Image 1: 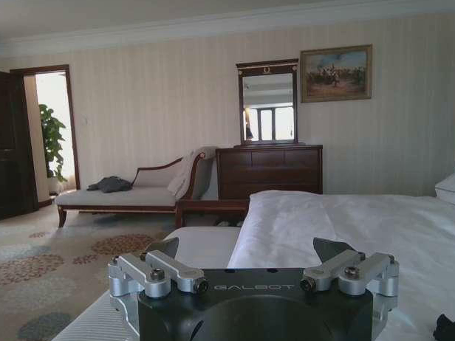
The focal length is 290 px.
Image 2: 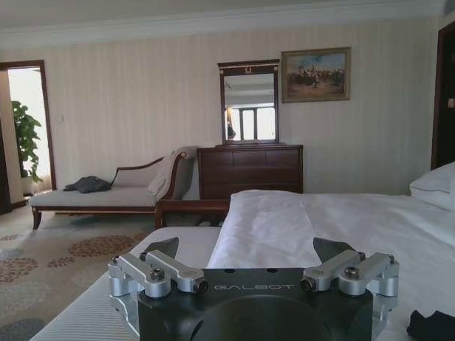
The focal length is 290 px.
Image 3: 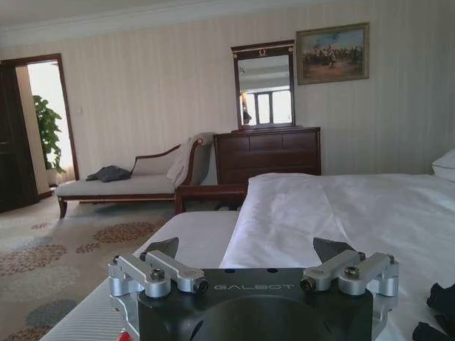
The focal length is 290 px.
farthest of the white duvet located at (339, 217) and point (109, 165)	point (109, 165)
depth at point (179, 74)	3.53 m
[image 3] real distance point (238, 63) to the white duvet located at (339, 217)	2.83 m
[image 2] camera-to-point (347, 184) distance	3.40 m
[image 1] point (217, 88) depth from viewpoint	3.52 m
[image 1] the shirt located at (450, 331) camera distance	0.42 m
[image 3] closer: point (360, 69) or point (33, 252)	point (33, 252)
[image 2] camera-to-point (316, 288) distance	0.14 m
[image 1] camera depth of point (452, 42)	3.04 m
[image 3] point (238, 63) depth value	3.36 m
